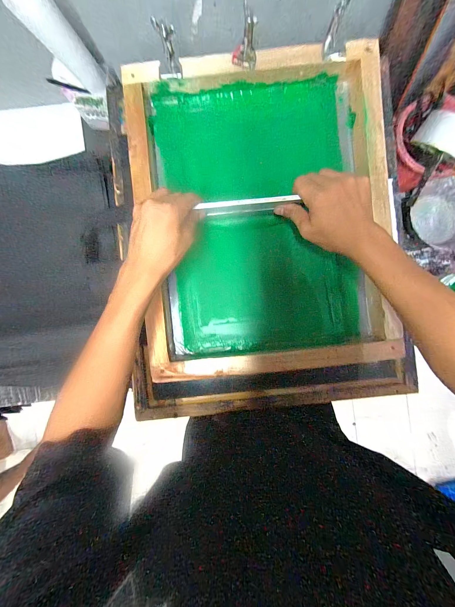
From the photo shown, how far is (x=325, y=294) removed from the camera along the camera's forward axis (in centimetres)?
41.5

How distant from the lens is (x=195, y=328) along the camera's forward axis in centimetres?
41.4

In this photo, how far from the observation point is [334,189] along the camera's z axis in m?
0.29

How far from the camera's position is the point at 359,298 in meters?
0.41

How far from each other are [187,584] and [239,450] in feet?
0.49

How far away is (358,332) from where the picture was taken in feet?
1.29

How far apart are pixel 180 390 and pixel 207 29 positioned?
26.23 inches

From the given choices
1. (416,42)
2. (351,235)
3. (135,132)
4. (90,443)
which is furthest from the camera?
(416,42)

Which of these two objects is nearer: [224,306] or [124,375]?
[124,375]

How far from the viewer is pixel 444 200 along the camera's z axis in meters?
0.53

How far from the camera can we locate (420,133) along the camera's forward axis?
16.96 inches

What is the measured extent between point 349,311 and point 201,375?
272 millimetres

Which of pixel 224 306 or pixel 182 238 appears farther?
pixel 224 306

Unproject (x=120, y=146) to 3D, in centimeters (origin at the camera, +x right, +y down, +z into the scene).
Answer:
(-18.7, -27.5, 41.1)

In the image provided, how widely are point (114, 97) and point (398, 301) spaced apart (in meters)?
0.56

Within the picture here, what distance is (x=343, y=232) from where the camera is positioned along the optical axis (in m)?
0.31

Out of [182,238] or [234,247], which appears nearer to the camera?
[182,238]

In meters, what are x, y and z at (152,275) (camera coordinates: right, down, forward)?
(-0.091, -0.034, 0.285)

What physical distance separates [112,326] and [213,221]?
0.759ft

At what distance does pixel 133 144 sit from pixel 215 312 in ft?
0.98

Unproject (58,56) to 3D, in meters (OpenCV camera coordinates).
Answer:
(-0.295, -0.431, 0.410)

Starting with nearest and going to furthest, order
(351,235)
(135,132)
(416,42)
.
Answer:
1. (351,235)
2. (135,132)
3. (416,42)

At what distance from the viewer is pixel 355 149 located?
1.323 feet
